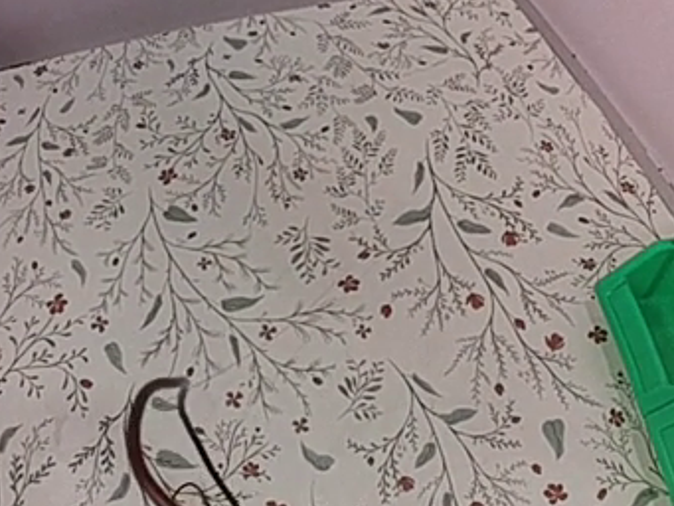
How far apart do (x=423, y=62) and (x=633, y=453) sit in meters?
0.47

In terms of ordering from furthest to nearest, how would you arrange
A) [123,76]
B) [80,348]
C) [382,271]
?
[123,76] → [382,271] → [80,348]

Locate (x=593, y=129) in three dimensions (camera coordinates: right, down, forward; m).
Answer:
(0.271, -0.127, 0.667)

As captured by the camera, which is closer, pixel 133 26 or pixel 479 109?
pixel 479 109

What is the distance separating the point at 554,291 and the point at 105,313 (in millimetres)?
378

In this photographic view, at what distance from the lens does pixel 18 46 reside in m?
0.78

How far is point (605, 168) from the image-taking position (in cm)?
63.4

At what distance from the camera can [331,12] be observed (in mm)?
778

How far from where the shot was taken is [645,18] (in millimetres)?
613

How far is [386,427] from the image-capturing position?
48.6cm

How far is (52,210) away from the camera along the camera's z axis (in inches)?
23.62

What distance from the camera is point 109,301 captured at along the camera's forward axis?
0.55 meters

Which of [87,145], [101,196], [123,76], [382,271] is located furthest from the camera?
[123,76]

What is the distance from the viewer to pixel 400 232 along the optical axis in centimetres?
59.0

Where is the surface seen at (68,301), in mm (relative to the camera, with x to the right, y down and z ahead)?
(-228, 44, 543)

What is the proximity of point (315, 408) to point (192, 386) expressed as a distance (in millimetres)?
95

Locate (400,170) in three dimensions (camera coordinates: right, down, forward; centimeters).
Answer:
(6.0, -7.7, 63.0)

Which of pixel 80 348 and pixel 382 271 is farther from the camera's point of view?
pixel 382 271

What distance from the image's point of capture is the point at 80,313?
1.763 ft

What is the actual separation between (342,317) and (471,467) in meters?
0.16

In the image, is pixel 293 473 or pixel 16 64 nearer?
pixel 293 473

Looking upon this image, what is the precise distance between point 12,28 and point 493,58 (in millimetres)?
594

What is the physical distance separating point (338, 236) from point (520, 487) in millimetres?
260
